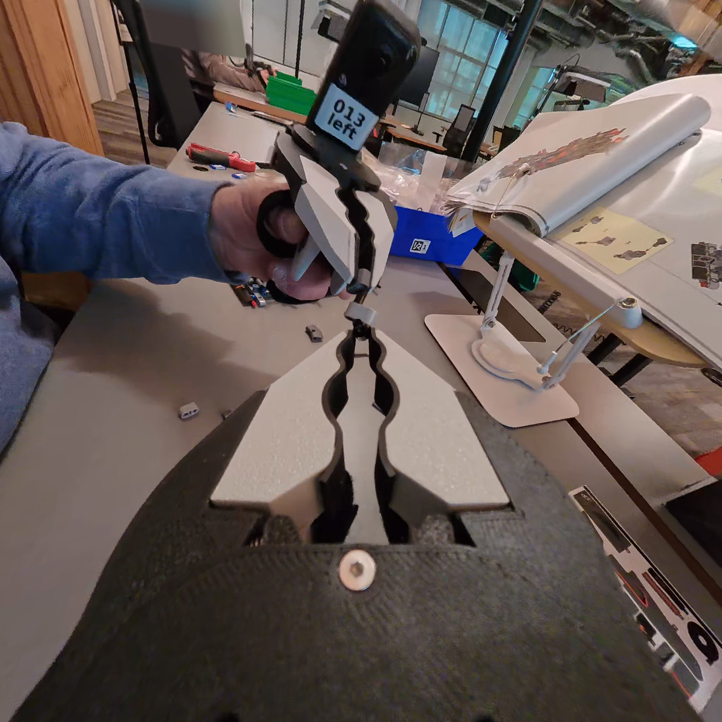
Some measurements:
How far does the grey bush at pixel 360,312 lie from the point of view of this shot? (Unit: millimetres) 150 mm
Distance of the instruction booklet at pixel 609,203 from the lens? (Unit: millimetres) 330 mm
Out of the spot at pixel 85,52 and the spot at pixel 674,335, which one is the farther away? the spot at pixel 85,52
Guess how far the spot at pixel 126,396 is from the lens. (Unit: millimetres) 274 mm
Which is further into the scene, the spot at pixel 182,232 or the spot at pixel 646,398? the spot at pixel 646,398
